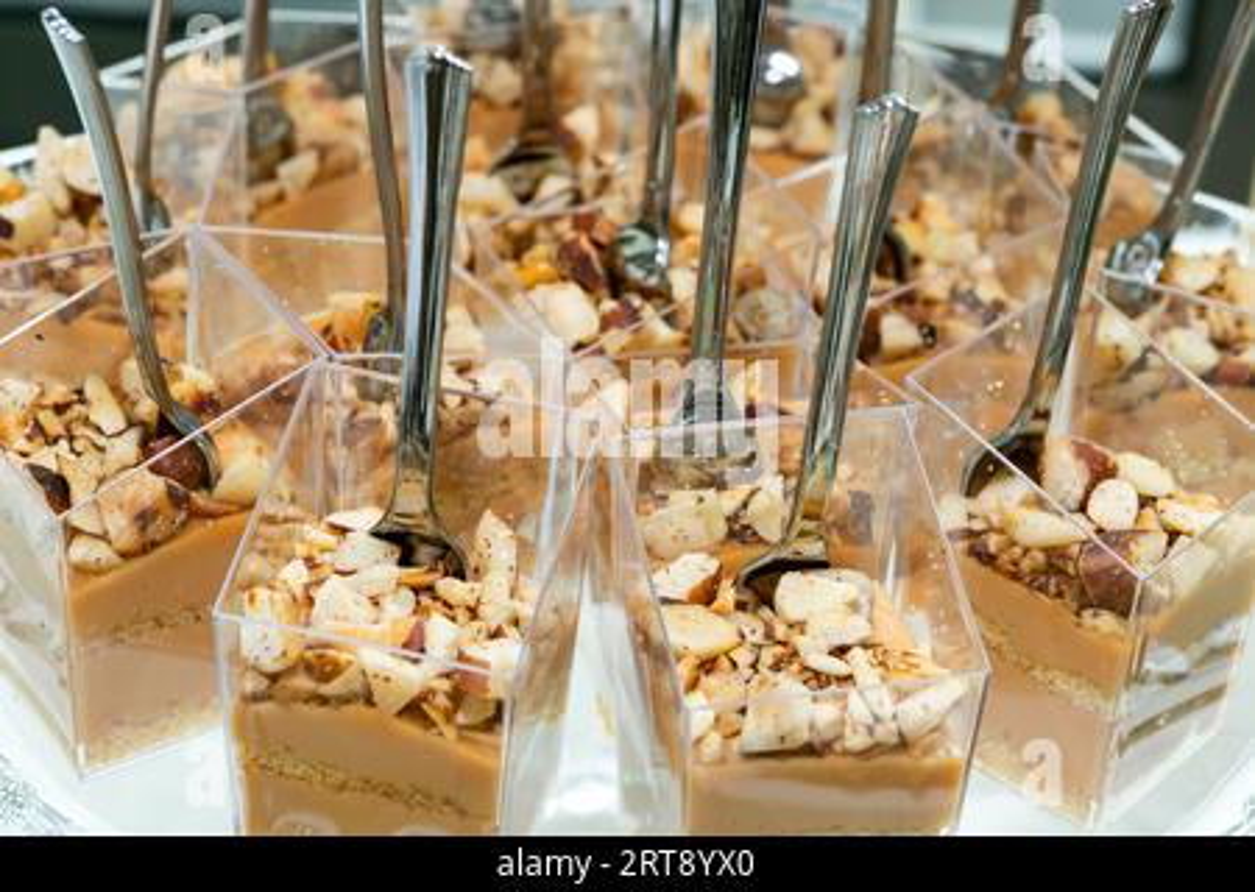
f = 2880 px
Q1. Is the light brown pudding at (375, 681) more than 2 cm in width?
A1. Yep

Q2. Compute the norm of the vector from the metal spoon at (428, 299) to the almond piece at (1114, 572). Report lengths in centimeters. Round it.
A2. 11 cm

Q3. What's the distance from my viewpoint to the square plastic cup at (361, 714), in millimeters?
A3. 400 mm

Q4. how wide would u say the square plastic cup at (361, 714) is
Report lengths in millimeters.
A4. 46 mm

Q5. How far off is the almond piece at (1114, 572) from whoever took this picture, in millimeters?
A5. 420 mm

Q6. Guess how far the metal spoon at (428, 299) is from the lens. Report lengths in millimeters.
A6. 419 mm

